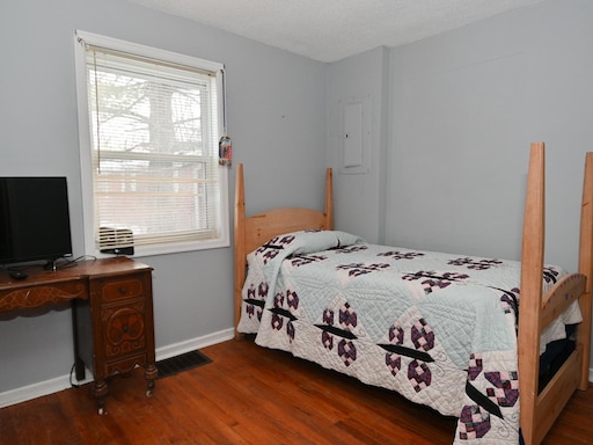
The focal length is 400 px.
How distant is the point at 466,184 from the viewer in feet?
9.89

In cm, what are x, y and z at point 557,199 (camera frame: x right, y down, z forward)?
(173, -15, 256)

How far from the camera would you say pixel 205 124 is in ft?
10.1

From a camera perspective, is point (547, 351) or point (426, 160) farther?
point (426, 160)

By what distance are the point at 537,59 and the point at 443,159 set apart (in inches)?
35.6

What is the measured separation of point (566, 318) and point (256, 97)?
2705mm

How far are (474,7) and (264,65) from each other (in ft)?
5.41

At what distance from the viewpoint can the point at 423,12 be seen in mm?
2776

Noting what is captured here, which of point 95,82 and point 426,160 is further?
point 426,160

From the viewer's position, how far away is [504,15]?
2.77m

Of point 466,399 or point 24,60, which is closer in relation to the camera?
point 466,399

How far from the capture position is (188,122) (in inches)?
118

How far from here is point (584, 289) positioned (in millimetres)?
2273

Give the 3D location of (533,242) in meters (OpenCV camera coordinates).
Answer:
(0.96, 0.08, 1.56)

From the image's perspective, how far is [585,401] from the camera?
2212 mm

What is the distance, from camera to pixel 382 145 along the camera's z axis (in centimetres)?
348

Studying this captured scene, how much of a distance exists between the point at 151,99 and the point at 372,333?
7.00ft

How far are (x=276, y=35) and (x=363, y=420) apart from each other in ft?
9.34

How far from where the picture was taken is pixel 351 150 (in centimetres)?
371

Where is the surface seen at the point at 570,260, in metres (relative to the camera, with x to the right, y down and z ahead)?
(1.80, 0.25, 2.53)

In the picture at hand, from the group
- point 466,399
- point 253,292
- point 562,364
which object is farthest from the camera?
point 253,292

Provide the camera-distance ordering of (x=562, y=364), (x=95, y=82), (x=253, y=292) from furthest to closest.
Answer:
(x=253, y=292)
(x=95, y=82)
(x=562, y=364)

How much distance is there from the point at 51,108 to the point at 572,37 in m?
3.23
